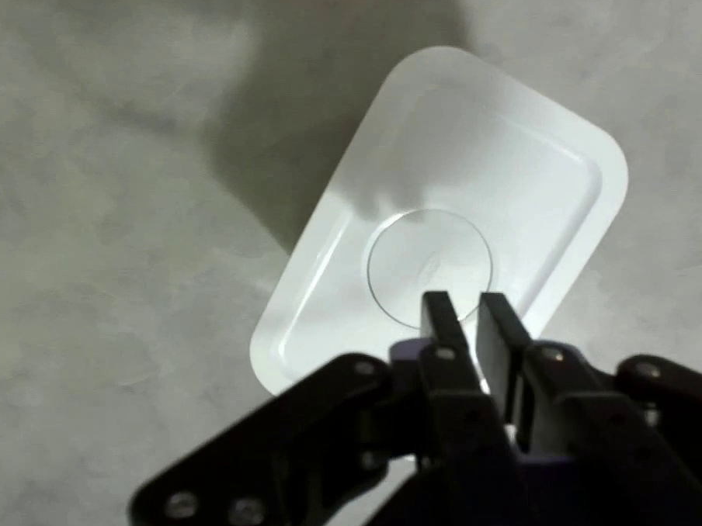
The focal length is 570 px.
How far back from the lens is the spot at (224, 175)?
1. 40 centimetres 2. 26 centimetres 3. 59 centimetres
1
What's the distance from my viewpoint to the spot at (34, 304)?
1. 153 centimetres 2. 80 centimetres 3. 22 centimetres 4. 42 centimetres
4
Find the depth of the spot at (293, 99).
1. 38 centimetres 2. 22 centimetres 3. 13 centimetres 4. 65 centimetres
1
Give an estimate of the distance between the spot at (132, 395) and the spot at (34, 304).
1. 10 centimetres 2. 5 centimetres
1
